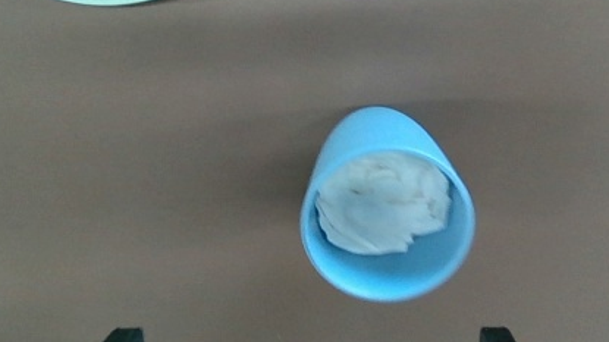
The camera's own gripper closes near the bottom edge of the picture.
Operator: Looking at the image, is the sky-blue cup @ <372, 129> situated on the gripper's left or right?
Robot: Right.
Operator: Along the line the hand is pointing, how far ahead of the fingertips does the sky-blue cup @ <372, 129> lie? Roughly is fine.
Robot: Around 5 inches.
